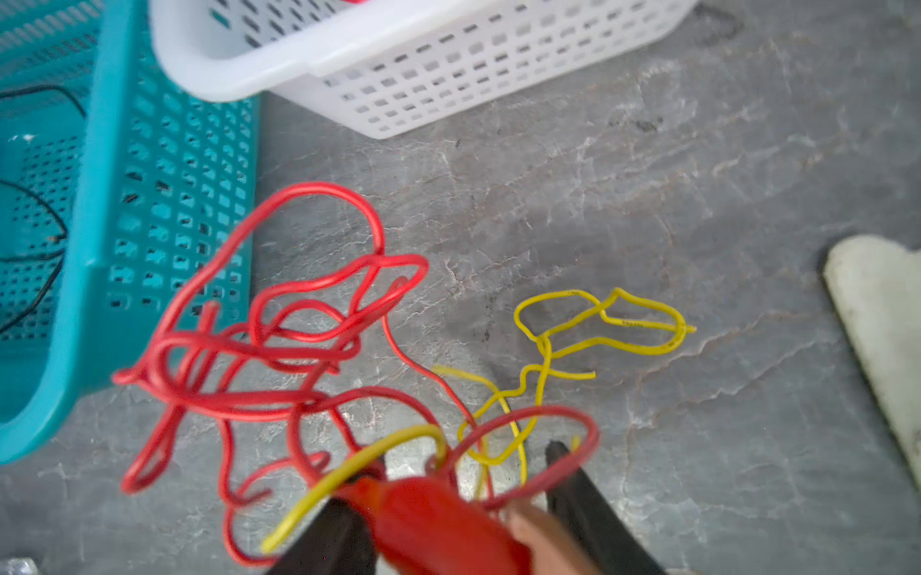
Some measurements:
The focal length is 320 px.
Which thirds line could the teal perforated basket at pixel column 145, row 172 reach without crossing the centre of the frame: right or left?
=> left
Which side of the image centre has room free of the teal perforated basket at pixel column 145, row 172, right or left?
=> right
